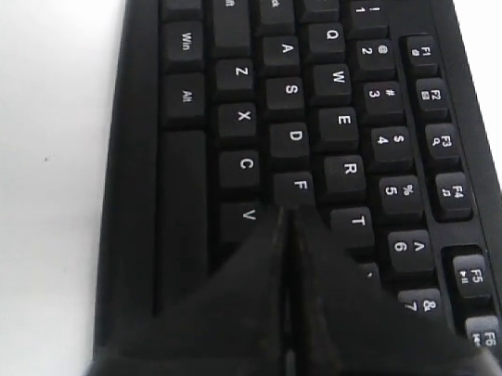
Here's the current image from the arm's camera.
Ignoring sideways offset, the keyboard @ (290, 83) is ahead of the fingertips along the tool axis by 0.074 metres.
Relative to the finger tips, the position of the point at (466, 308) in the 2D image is lower.
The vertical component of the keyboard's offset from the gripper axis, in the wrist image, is 0.030 metres up.
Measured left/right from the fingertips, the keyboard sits 0.002 metres right.
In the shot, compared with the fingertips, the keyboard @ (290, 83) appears higher.
